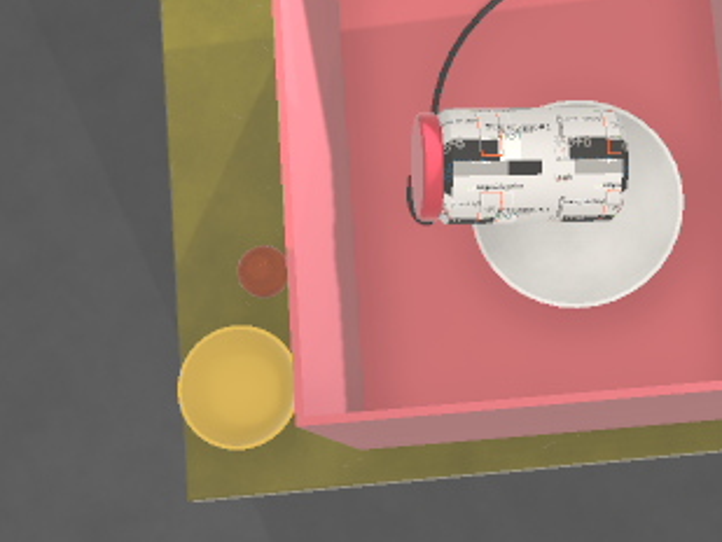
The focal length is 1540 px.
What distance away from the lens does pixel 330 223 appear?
1100mm

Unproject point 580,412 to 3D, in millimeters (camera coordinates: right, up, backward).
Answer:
(141, -91, -986)

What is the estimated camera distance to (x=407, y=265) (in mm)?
1178

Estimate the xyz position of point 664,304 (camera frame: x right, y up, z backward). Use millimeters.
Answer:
(226, -25, -1137)

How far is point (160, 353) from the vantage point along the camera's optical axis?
1886 millimetres

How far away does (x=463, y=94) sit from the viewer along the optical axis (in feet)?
3.917

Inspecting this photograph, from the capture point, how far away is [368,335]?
1173 millimetres

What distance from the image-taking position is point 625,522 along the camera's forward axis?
5.745 feet

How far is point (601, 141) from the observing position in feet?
3.526

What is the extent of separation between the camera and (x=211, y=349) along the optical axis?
1.178 m
